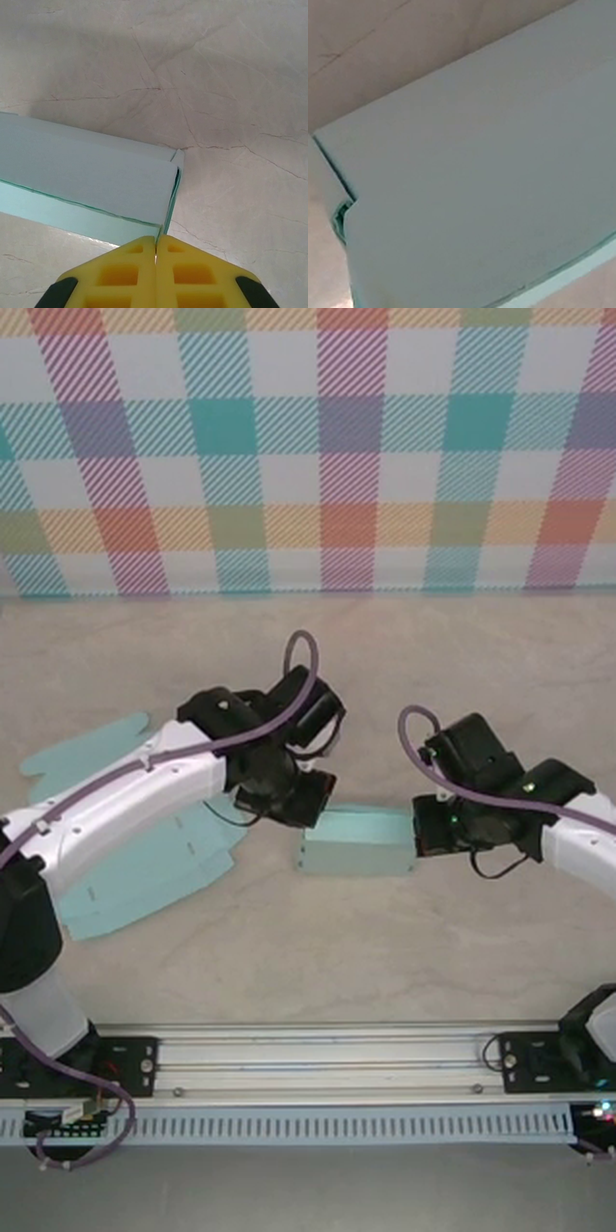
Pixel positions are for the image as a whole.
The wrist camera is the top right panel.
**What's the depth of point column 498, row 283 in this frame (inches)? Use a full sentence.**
The distance between the lens and point column 498, row 283 is 3.9 in.

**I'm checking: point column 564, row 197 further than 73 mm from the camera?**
yes

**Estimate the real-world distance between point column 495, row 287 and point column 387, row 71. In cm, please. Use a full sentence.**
As the crow flies, point column 495, row 287 to point column 387, row 71 is 14.0 cm.

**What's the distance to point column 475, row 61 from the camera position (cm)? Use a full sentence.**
Seen from the camera, point column 475, row 61 lies at a depth of 21.4 cm.

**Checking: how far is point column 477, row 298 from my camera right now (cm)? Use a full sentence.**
Point column 477, row 298 lies at roughly 9.5 cm from the camera.

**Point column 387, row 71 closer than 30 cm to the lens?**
yes

